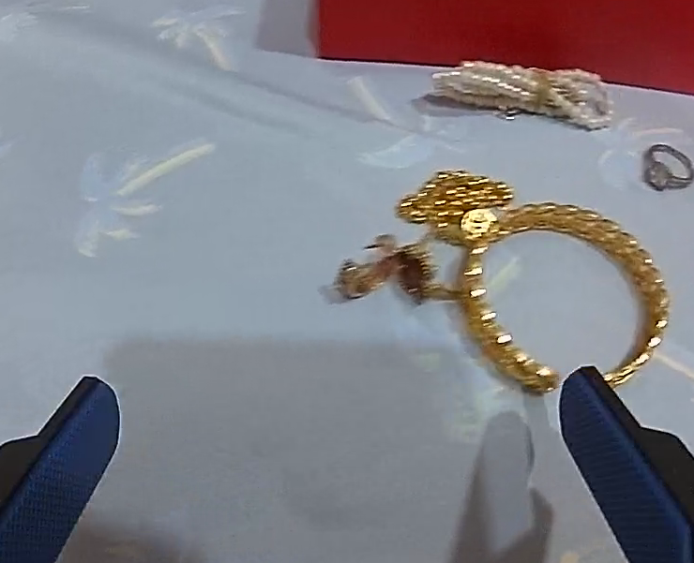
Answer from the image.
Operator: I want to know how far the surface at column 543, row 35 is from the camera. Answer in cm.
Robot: 18.9
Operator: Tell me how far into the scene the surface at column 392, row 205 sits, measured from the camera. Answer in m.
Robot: 0.168
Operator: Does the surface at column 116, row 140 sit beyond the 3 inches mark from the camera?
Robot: Yep
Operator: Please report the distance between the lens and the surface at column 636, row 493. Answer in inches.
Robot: 3.2
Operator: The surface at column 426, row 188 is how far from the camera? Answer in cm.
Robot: 17.0
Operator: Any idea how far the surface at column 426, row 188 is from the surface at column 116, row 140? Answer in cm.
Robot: 10.4
